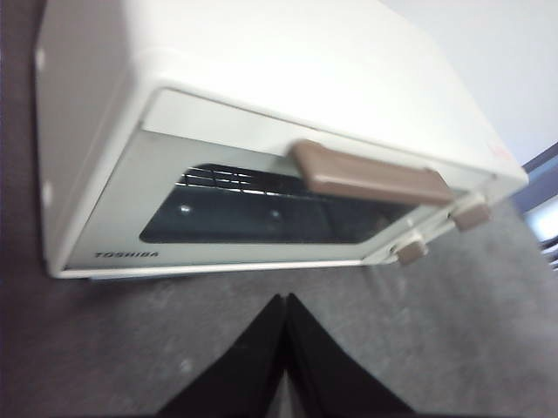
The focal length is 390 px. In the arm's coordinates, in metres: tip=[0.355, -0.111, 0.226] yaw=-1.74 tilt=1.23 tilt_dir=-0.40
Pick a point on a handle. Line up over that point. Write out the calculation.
Handle: pixel (370, 174)
Where the gripper would land: below the image
Gap right in the image ≈ 0.056 m
Gap up in the image ≈ 0.104 m
Image right, in the arm's axes = (cos(yaw), sin(yaw)) = (cos(-1.74), sin(-1.74)) = (-0.168, -0.986)
Image up, in the arm's axes = (-sin(yaw), cos(yaw)) = (0.986, -0.168)
Move = gap right · image right + gap up · image up = 0.056 · (-0.168, -0.986) + 0.104 · (0.986, -0.168) = (0.093, -0.073) m
Goal = tip + move = (0.355, -0.111) + (0.093, -0.073) = (0.448, -0.184) m
Length of the move = √(0.093² + (-0.073)²) = 0.118 m
Lined up already (within 0.02 m)? 0.118 ≥ 0.02, so no
